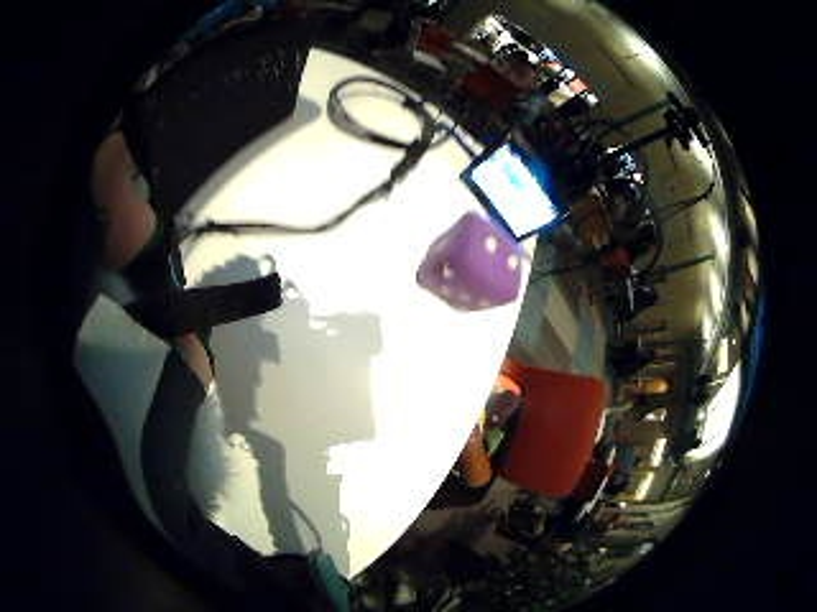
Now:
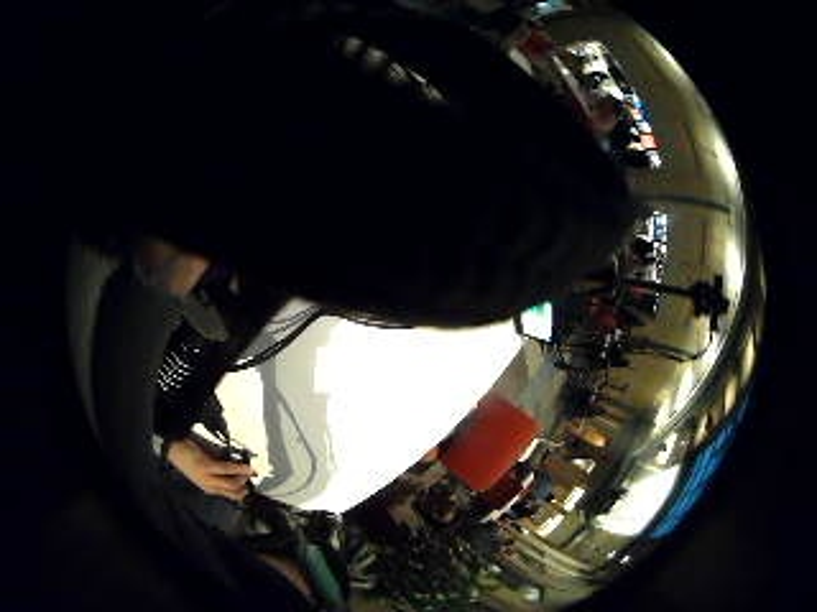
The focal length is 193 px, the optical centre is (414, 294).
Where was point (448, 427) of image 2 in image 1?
[468, 420]
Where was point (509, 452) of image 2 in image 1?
[586, 436]
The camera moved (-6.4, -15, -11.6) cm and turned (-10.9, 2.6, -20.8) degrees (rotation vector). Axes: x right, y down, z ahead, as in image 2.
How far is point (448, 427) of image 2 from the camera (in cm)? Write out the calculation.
Match in image 1: (468, 420)
Lens distortion: too large to triangulate
Depth ~ 34.1 cm
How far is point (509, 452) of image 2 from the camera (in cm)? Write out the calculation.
Match in image 1: (586, 436)
Lens distortion: too large to triangulate
Depth ~ 52.2 cm
